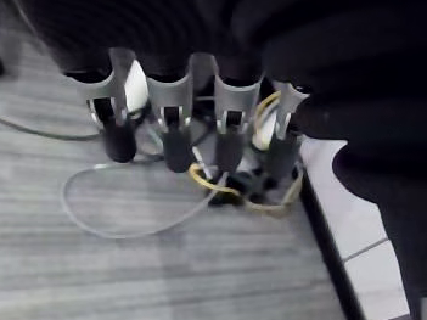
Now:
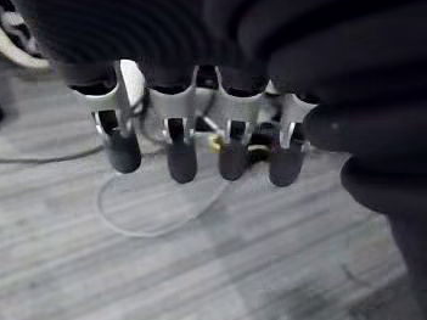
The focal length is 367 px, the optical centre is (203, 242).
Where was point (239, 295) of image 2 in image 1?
[171, 318]
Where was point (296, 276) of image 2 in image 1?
[228, 318]
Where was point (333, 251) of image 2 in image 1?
[268, 305]
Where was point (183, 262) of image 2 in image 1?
[129, 270]
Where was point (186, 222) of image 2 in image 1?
[144, 235]
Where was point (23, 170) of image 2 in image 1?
[4, 132]
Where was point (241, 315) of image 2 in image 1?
out of view
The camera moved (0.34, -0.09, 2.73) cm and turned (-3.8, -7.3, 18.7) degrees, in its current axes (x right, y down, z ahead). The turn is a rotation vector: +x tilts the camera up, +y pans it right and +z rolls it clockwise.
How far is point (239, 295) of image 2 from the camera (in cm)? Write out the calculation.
In image 1: (171, 318)
Lens distortion: small
With the camera's turn undone = (171, 318) rotated by (3.8, 7.3, -18.7) degrees = (239, 292)
Disparity in y = 292 − 295 = -3 px, too small to triangulate
Depth ≈ 69.0 cm
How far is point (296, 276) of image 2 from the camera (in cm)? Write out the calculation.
In image 1: (228, 318)
Lens distortion: small
With the camera's turn undone = (228, 318) rotated by (3.8, 7.3, -18.7) degrees = (294, 275)
Disparity in x = 294 − 296 = -2 px, too small to triangulate
Depth ≈ 73.5 cm
